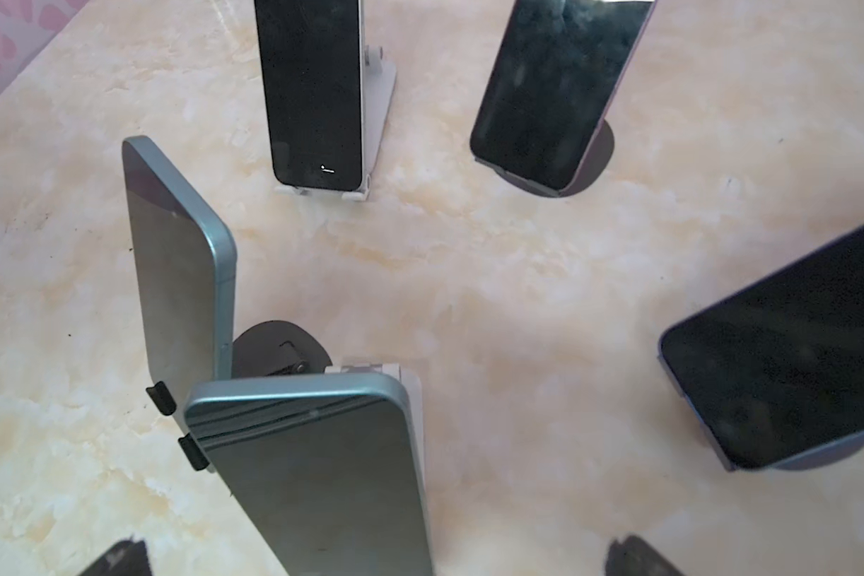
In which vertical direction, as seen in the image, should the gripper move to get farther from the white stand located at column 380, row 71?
Down.
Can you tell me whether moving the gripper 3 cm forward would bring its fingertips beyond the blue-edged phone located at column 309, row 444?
No.
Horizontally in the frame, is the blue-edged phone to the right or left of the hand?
Left.
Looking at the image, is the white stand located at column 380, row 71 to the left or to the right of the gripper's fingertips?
Right.
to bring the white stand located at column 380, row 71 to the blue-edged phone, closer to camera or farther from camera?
Closer.
